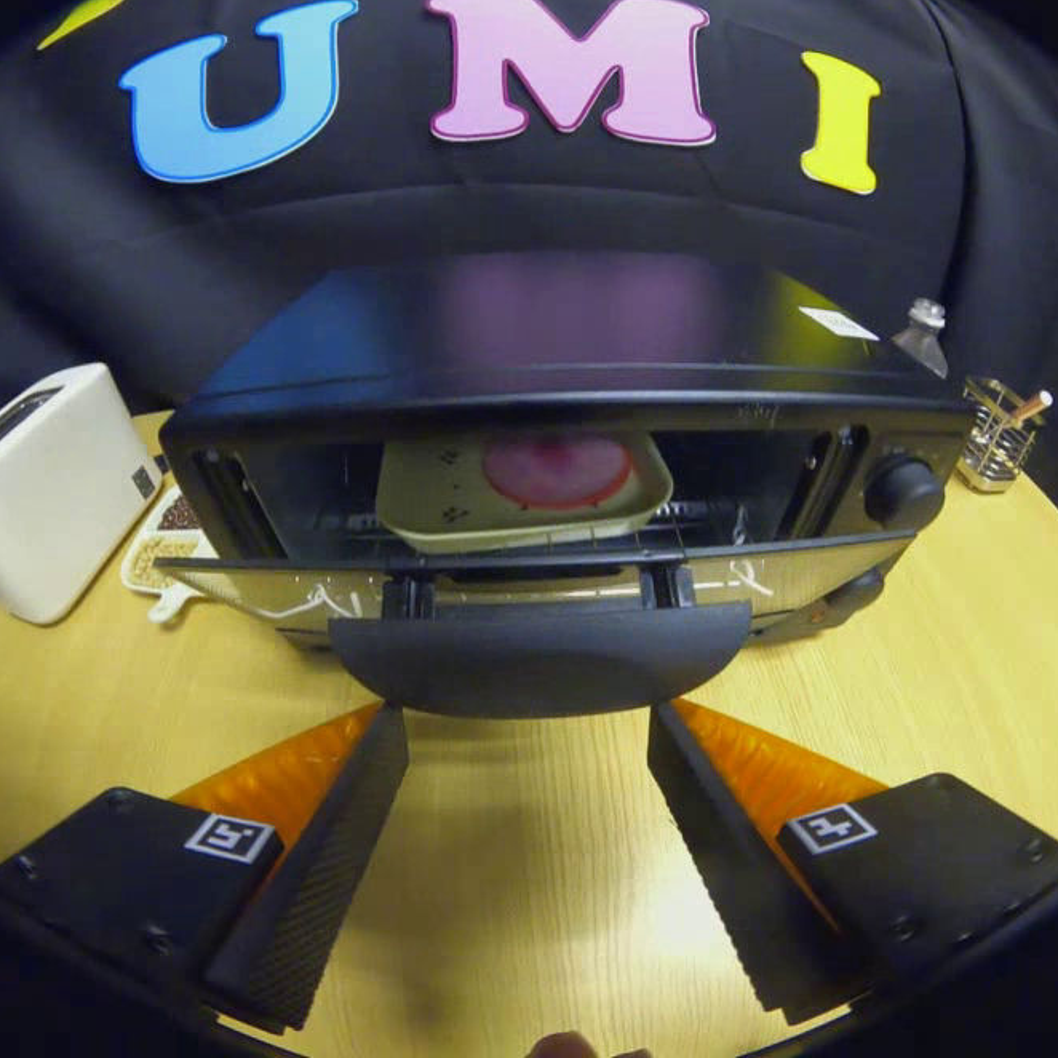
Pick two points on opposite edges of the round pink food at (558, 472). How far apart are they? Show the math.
Real size ≈ 7.9 cm
Endpoints: (485, 472), (630, 472)
Apparent size = 630 - 485 = 145 px
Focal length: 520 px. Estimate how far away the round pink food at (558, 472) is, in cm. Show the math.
Depth = focal length * real size / apparent size = 520 * 7.9 / 145 = 28.3 cm
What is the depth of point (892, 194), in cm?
54.2
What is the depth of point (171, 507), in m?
0.366
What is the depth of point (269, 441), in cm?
14.3
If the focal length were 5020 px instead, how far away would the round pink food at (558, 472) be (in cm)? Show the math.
Depth = focal length * real size / apparent size = 5020 * 7.9 / 145 = 273.5 cm
